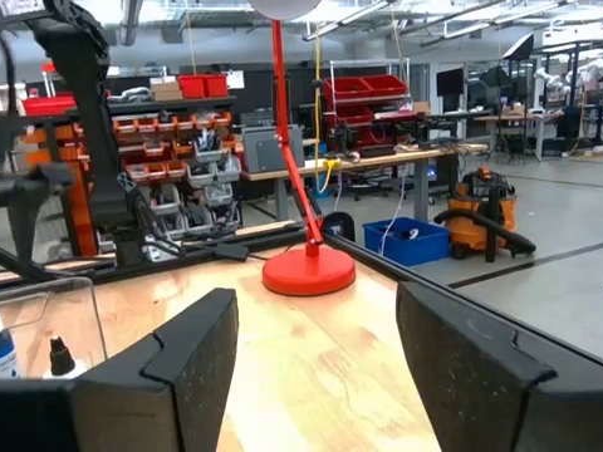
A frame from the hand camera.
* **the spot at (520, 73) distance from lens:** 5.11 metres
* **the spot at (490, 172) range from camera:** 2.81 metres
* **the spot at (117, 251) z-depth:** 0.71 metres
* **range to the spot at (211, 180):** 2.31 metres
* **the spot at (348, 332) observed depth:** 0.49 metres
* **3D distance between the spot at (348, 332) and the spot at (117, 251):** 0.45 metres
* **the spot at (251, 30) distance from lens:** 4.85 metres
* **distance from camera to the spot at (214, 214):** 2.45 metres
